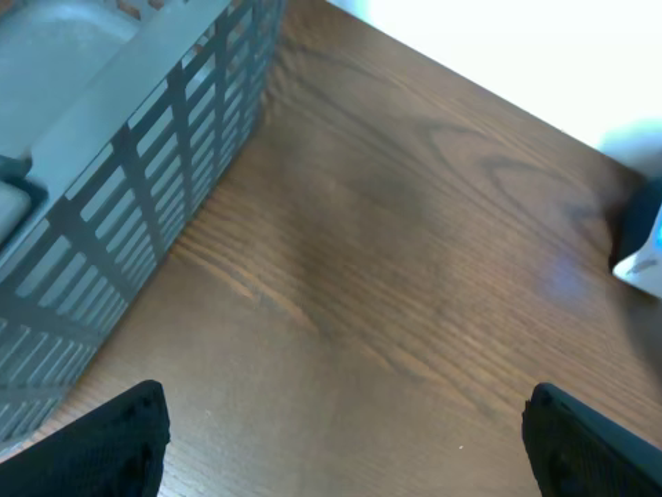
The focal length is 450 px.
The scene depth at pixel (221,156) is 34 cm.
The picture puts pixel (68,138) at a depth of 16 cm.
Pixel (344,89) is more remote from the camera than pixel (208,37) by 29 cm.
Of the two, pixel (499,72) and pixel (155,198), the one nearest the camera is pixel (155,198).
